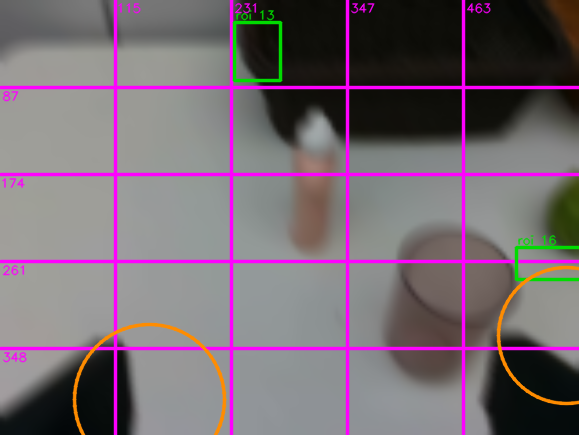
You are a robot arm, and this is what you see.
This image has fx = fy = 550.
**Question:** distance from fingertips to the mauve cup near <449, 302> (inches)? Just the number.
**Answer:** 11.8

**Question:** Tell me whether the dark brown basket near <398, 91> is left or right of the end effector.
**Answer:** right

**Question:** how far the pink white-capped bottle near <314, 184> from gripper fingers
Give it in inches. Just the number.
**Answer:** 11.5

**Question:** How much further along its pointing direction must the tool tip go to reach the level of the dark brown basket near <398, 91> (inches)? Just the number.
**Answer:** 15.8

